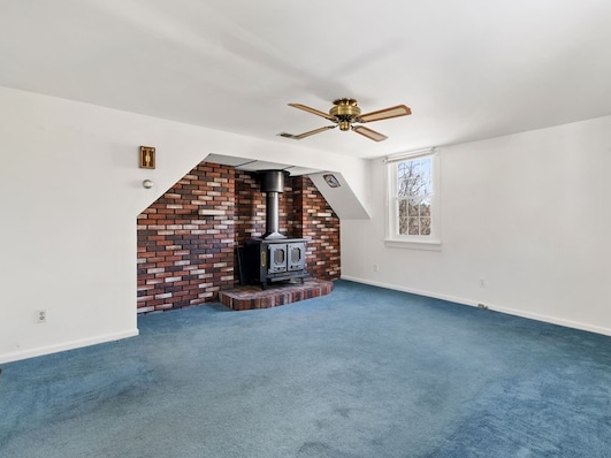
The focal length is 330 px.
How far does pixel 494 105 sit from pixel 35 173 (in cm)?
418

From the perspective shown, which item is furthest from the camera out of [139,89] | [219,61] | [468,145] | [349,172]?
[349,172]

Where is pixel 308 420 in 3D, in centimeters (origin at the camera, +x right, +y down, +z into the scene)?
(3, 111, 197)

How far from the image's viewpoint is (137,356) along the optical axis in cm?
299

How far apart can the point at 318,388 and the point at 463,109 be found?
9.24 feet

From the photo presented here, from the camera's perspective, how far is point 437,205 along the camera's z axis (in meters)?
4.85

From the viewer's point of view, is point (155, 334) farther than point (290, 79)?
Yes

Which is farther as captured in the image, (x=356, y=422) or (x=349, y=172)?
(x=349, y=172)

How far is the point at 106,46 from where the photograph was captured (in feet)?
7.28

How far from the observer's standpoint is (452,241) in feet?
15.2

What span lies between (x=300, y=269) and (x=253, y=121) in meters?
2.51

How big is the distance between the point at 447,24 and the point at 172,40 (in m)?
1.64

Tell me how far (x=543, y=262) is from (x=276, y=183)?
12.4 feet

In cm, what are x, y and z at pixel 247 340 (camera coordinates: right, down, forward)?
(-55, 108, 332)

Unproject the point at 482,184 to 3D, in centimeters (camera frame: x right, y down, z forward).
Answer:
(239, -60, 431)

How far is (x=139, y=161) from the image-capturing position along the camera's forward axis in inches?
140

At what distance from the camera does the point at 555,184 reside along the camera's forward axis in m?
3.61

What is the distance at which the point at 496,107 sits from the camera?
10.0ft

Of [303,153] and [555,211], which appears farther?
[303,153]

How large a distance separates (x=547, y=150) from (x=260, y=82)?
131 inches

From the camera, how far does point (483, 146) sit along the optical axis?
4.25 m

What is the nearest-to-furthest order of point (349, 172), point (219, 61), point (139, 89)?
1. point (219, 61)
2. point (139, 89)
3. point (349, 172)

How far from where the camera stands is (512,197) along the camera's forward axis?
13.1 ft
